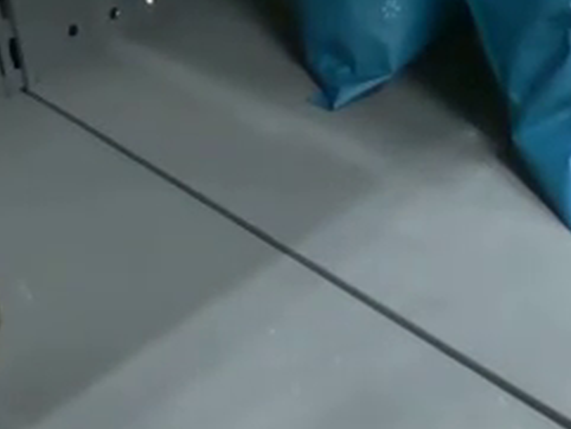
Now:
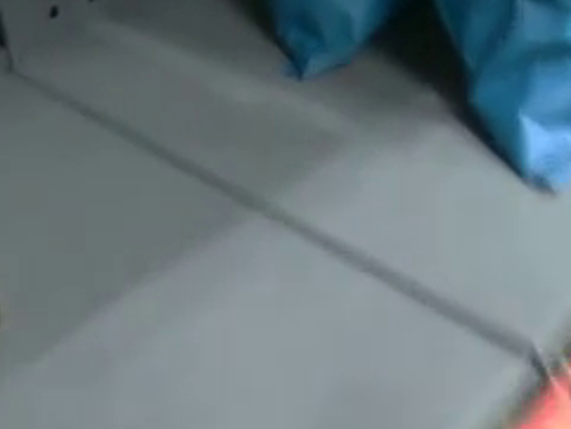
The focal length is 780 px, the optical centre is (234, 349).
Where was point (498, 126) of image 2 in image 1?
[544, 170]
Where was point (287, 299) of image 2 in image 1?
[316, 360]
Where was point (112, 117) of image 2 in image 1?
[131, 147]
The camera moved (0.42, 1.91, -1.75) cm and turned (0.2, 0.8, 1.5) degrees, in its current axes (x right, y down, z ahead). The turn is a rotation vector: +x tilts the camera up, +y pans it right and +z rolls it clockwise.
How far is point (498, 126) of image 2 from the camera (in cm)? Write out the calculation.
In image 1: (544, 170)
Lens distortion: small
Corrected for the turn = (544, 170) rotated by (-0.2, -0.8, -1.5) degrees = (527, 166)
Shift in y = 166 - 126 = 40 px
Pixels from centre = 166 - 349 = -183 px
Depth = (focal length * move down - pixels from centre * move ahead) / shift = (780 * 1.91 - (-183) * (-1.75)) / 40 = (1489.8 - 320.25) / 40 = 1169.55 / 40 = 29.2 cm
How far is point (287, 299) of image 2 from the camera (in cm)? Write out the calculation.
In image 1: (316, 360)
Lens distortion: small
Corrected for the turn = (316, 360) rotated by (-0.2, -0.8, -1.5) degrees = (305, 361)
Shift in y = 361 - 299 = 62 px
Pixels from centre = 361 - 349 = 12 px
Depth = (focal length * move down - pixels from centre * move ahead) / shift = (780 * 1.91 - 12 * (-1.75)) / 62 = (1489.8 - (-21)) / 62 = 1510.8 / 62 = 24.4 cm
